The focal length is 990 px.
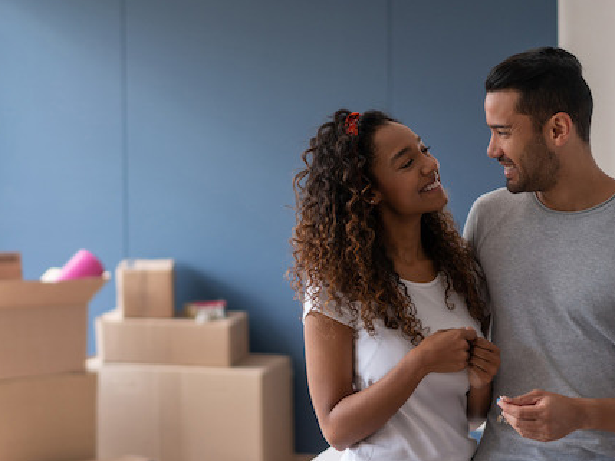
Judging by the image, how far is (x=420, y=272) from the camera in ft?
5.76

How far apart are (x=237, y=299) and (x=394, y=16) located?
1.41m

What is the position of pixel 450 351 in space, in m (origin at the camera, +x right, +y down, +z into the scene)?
(0.23, 0.19, 1.58)

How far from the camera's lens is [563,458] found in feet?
5.21

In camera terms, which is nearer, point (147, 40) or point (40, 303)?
point (40, 303)

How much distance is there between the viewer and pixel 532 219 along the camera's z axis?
5.57ft

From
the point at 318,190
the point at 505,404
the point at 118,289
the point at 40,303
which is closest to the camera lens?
the point at 505,404

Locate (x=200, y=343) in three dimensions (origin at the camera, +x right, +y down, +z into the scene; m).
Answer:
(-0.45, 0.48, 4.14)

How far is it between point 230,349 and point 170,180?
2.95ft

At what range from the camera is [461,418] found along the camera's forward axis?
169cm

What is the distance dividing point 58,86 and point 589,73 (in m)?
2.43

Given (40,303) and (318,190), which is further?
(40,303)

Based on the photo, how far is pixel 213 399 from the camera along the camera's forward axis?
4065 millimetres

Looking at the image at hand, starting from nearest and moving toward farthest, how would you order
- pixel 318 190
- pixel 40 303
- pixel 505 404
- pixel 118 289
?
pixel 505 404
pixel 318 190
pixel 40 303
pixel 118 289

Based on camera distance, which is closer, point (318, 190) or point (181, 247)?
point (318, 190)

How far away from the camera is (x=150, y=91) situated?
457 cm

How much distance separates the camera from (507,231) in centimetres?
172

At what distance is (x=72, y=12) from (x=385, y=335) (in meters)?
3.49

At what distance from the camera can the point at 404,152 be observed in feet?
5.69

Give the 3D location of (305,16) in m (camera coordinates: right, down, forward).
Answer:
(-0.01, -0.93, 4.34)

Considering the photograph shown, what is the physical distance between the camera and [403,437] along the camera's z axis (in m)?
1.63

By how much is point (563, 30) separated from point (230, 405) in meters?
1.99

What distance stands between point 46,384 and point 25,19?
1977 millimetres
